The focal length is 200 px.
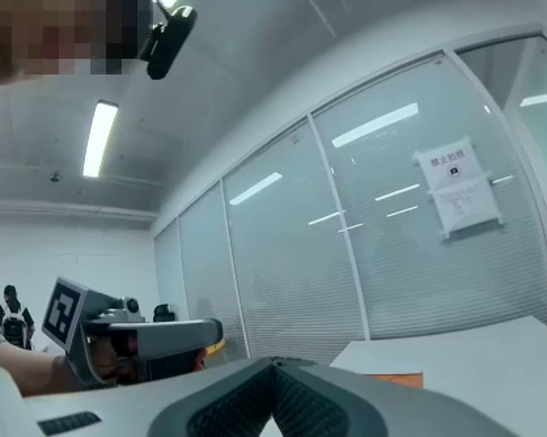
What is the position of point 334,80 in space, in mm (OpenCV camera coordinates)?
(450, -1061, 1371)

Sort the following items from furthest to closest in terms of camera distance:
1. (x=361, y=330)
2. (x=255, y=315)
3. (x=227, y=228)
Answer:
(x=227, y=228)
(x=255, y=315)
(x=361, y=330)

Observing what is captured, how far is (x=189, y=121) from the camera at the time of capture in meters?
2.70

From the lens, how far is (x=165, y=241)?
2.92 metres

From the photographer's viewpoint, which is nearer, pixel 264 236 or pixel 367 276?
pixel 367 276

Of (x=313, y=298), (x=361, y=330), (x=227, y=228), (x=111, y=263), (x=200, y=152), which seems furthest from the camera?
(x=111, y=263)

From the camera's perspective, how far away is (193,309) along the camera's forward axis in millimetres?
2167

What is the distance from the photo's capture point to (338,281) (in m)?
1.13

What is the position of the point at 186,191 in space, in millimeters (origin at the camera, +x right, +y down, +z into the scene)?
(-1173, -391, 2588)

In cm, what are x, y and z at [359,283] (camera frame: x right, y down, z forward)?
(50.4, 36.3, 104.8)

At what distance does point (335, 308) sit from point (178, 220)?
2387mm

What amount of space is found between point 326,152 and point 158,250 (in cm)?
309.4

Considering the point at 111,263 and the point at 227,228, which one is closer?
the point at 227,228

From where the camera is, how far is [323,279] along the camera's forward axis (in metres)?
1.19

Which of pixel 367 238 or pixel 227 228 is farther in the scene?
pixel 227 228

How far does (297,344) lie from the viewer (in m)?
1.21

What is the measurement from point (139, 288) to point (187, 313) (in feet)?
4.37

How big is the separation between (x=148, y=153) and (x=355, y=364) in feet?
12.62

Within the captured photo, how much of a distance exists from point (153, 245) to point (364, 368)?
3.78 meters

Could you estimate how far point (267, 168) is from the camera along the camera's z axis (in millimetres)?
1676

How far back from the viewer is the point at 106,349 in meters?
0.12

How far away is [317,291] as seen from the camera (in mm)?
1206

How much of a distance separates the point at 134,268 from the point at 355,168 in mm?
3609
